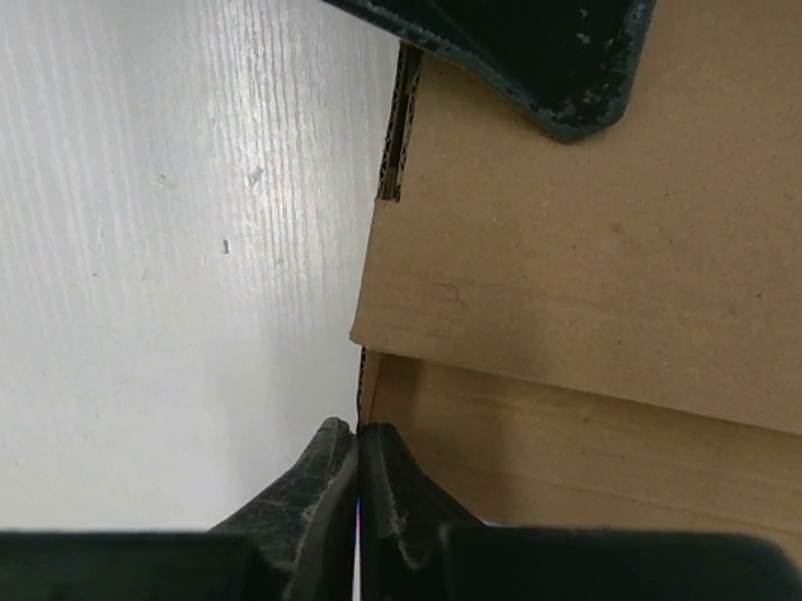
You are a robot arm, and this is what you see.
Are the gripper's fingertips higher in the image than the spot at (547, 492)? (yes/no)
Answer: yes
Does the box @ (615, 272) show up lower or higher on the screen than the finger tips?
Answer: higher
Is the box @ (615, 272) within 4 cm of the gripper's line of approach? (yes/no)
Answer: no
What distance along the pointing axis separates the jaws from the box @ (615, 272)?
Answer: 10 mm
